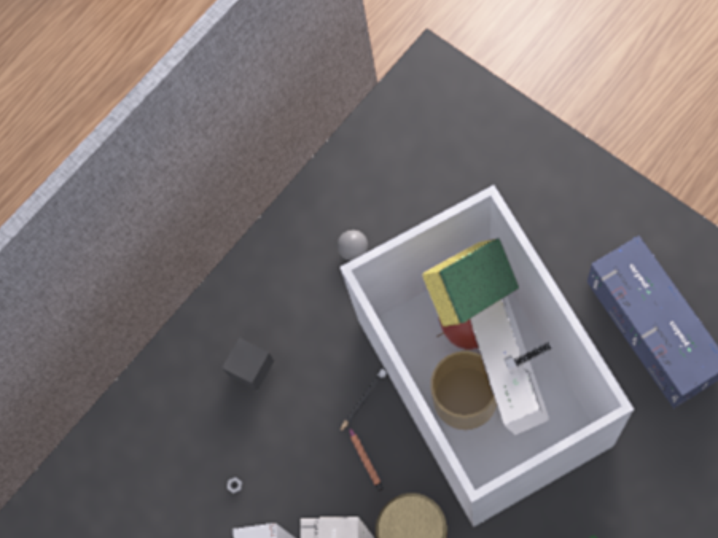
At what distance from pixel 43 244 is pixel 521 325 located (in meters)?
0.60

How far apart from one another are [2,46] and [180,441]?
1.28 meters

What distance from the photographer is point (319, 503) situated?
60.56 inches

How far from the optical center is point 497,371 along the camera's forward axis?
4.662 feet

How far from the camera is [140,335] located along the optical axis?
1951mm

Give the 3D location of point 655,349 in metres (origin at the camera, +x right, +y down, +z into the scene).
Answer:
(0.360, 0.098, 1.483)

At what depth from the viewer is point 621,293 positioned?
150.8cm

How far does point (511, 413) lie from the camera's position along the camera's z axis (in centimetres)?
139.0

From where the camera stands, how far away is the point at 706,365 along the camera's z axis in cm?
147.0

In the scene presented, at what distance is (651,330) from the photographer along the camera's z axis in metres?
1.49

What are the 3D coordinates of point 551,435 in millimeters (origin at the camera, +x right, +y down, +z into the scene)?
(240, 207, 1533)

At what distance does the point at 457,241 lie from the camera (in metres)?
1.50

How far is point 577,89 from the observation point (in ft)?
7.88

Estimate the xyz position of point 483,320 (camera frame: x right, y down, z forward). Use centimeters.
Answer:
(14.7, 6.1, 145.9)
